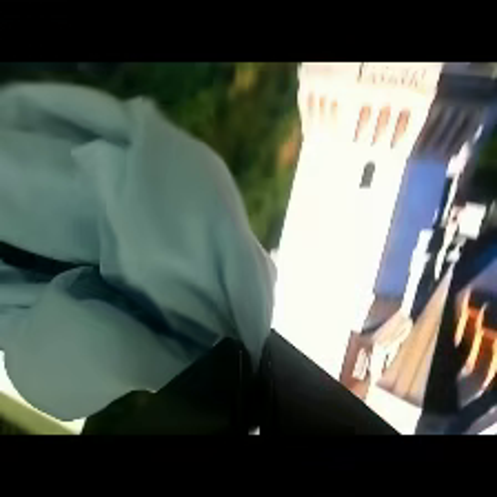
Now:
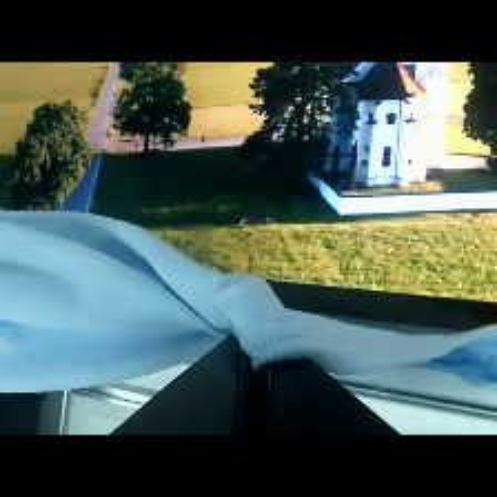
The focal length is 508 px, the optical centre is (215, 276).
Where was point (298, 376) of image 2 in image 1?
on the gripper
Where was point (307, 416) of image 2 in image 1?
on the gripper
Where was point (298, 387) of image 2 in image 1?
on the gripper
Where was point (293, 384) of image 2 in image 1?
on the gripper
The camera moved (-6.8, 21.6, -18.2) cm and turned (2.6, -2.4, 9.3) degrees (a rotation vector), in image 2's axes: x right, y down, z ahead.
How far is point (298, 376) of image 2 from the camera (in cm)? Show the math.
In image 1: it moves with the camera, so can't triangulate
Depth ≈ 13.3 cm
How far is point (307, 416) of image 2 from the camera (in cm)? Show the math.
In image 1: it moves with the camera, so can't triangulate
Depth ≈ 11.3 cm
